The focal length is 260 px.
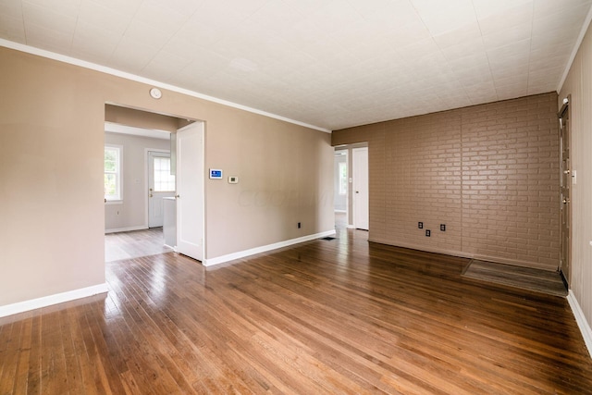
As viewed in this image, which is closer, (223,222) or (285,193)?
(223,222)

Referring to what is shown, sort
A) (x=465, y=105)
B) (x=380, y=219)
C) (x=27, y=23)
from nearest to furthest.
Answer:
(x=27, y=23) < (x=465, y=105) < (x=380, y=219)

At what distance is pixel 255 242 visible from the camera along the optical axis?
4.79 metres

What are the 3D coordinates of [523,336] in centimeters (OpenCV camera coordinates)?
(184, 112, 214)

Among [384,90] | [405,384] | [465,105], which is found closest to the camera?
[405,384]

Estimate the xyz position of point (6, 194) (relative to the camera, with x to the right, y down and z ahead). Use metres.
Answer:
(-2.72, -0.03, 2.47)

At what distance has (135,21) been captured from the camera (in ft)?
7.20

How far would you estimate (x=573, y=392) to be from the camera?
61.4 inches

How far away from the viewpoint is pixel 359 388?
160cm

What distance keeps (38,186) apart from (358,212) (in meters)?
6.46

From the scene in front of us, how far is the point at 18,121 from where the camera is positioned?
2525 millimetres

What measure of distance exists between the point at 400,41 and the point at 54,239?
156 inches

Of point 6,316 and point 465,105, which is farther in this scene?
point 465,105

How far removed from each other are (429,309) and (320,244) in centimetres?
298

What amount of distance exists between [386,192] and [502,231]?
6.61ft

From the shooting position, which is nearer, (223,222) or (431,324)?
(431,324)

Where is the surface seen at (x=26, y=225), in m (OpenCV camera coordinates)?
(-2.64, 0.27, 2.58)

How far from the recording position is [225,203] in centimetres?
430

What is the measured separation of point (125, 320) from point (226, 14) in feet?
9.13

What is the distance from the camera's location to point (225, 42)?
8.19 feet

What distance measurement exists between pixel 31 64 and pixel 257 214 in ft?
10.9

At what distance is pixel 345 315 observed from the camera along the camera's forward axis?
2502 millimetres

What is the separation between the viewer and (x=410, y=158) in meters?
5.12
